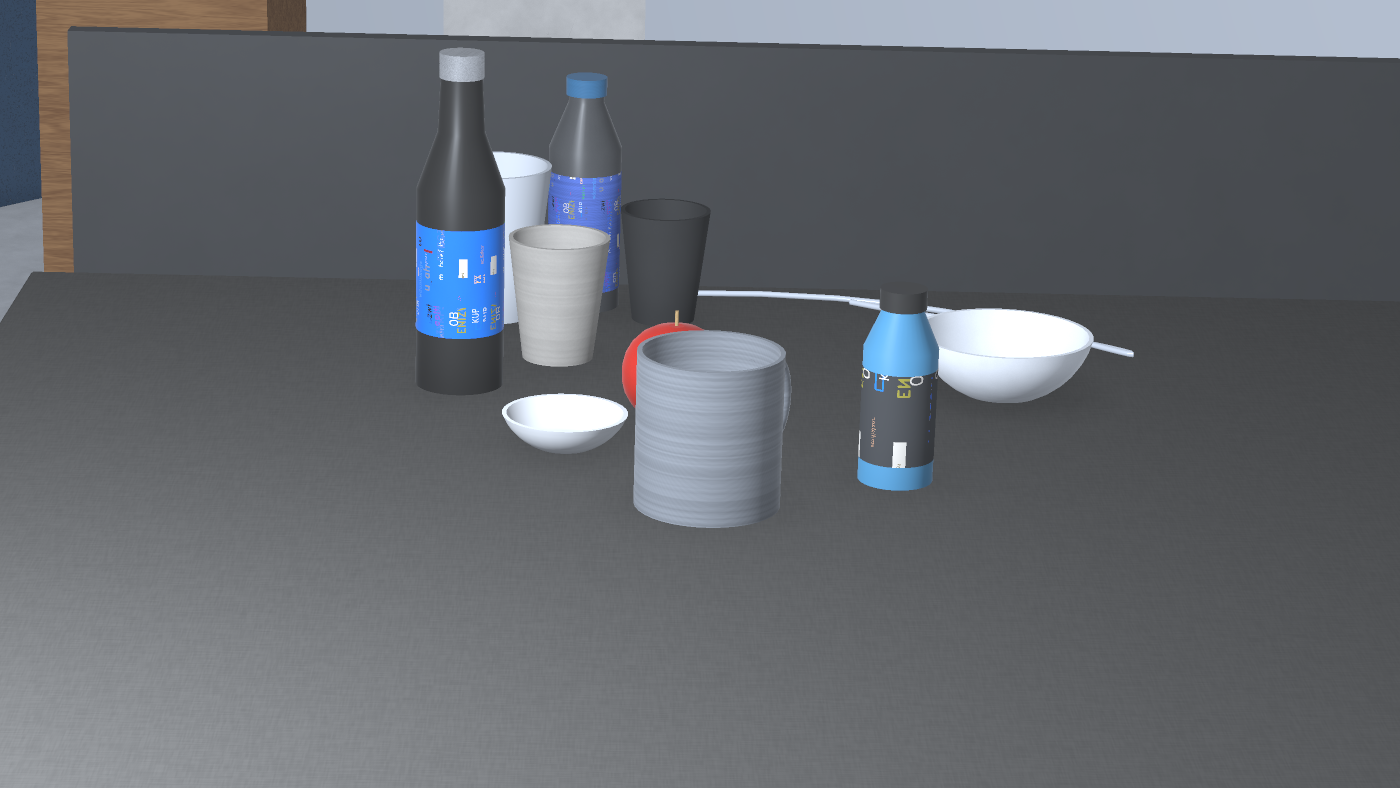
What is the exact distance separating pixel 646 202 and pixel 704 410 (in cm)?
48.5

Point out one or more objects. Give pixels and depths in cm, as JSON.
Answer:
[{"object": "mug", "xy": [709, 428], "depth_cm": 201.5}, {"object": "cup", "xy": [664, 257], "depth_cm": 242.5}]

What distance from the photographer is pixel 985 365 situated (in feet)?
7.398

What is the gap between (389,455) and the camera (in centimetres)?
214.8

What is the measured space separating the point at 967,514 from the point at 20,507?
0.580 meters

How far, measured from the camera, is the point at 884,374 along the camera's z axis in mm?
2091

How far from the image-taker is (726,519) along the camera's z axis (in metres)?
2.034

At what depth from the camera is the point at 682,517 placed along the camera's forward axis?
203.5 cm

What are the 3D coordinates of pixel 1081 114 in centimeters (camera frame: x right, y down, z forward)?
(31.9, -23.4, 279.8)

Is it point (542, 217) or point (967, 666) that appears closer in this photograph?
point (967, 666)

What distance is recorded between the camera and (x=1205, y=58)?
2786 mm

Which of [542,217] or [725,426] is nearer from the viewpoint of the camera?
[725,426]

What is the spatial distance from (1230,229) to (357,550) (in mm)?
1099

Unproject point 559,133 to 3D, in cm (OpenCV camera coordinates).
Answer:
(-10.3, -19.1, 245.1)

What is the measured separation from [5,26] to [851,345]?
3.739 metres

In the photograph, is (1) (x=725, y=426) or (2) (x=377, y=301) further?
(2) (x=377, y=301)

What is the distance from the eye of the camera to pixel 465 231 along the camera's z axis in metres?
2.240

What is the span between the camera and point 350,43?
9.070ft
